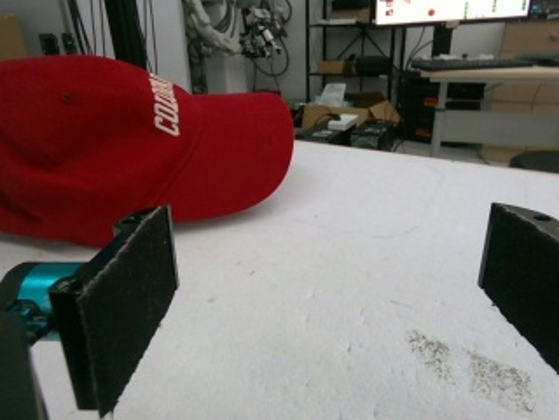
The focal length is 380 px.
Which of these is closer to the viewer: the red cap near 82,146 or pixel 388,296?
Pixel 388,296.
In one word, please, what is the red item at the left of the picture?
Cap
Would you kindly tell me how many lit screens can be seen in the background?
There is one lit screen.
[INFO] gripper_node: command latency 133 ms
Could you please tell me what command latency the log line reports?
133 ms
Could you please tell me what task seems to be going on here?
Possibly picking up a cap
